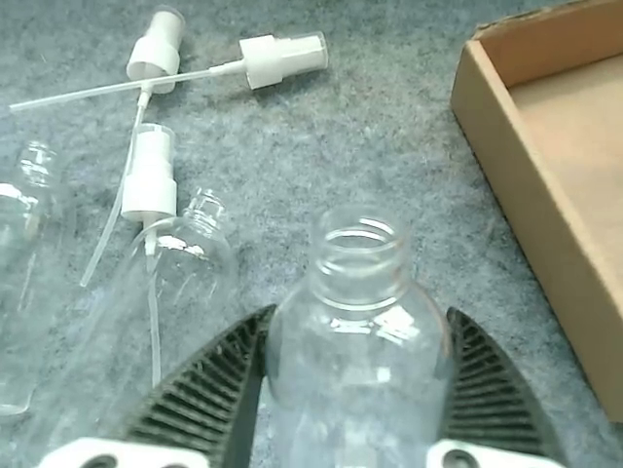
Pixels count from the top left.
Estimate the distance between the camera and point (298, 104).
Answer: 8.7 inches.
Estimate the distance between the camera and point (600, 63).
Answer: 8.5 inches.
Estimate the distance between the camera and point (265, 154).
Answer: 8.3 inches.
